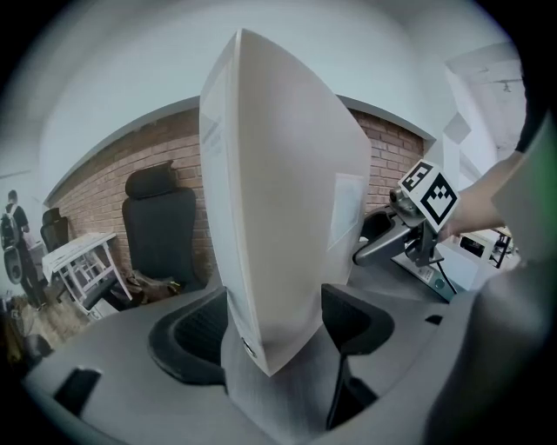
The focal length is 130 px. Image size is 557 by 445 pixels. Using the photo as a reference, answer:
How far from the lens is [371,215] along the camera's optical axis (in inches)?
9.03

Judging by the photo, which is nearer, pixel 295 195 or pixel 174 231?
pixel 295 195

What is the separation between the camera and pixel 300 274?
3.18 inches

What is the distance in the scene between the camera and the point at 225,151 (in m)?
0.041

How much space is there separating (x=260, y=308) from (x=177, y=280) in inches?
26.70

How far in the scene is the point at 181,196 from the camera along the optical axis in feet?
1.823

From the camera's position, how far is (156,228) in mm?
541

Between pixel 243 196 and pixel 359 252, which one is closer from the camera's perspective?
pixel 243 196

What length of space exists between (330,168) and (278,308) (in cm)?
9.7

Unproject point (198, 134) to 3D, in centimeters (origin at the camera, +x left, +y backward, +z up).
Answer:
(41.7, -56.9, 47.7)

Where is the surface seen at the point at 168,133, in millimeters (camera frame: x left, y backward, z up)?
(622, -541, 516)

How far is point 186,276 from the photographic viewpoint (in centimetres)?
56.3

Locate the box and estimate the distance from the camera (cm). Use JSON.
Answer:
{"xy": [279, 217], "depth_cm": 5.8}

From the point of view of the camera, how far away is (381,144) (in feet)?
2.112

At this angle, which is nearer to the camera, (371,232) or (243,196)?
(243,196)

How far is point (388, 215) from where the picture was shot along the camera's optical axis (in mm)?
195

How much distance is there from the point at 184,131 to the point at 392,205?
93.2cm

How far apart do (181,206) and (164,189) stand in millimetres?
140
